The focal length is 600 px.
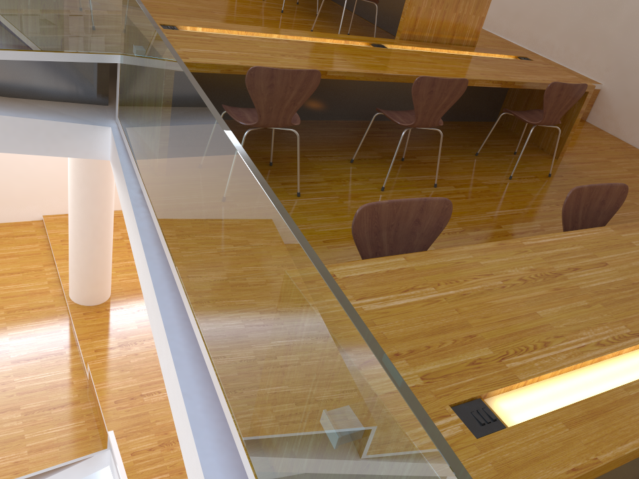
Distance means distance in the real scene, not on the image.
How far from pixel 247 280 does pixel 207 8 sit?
374cm

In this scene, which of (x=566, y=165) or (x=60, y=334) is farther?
(x=60, y=334)

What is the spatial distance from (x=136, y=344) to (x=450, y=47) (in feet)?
13.6

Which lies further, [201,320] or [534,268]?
[201,320]

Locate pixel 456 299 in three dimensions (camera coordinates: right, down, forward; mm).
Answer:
(369, 162, 1605)

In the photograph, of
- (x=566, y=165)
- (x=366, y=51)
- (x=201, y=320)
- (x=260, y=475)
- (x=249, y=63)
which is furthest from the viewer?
(x=566, y=165)

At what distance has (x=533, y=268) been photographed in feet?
6.05

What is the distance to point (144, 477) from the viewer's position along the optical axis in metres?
4.72

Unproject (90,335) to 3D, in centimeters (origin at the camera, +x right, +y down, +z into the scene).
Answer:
(-232, 97, 609)

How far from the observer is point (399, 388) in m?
1.03

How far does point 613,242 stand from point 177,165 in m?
1.66

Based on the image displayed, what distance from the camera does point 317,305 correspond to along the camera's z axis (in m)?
1.30

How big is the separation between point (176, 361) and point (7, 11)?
2.00 meters

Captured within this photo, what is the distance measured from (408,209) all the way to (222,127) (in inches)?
24.8

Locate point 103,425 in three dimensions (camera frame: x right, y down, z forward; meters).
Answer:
(-1.87, 1.61, 5.18)

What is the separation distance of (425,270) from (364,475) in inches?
27.4

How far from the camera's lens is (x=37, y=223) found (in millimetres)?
7613

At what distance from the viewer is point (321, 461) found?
4.33 ft

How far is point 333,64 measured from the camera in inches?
131

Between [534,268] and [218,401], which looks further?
[218,401]

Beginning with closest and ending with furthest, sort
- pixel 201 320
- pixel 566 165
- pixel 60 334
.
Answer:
pixel 201 320, pixel 566 165, pixel 60 334

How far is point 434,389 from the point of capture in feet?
4.24

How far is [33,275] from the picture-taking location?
677 centimetres
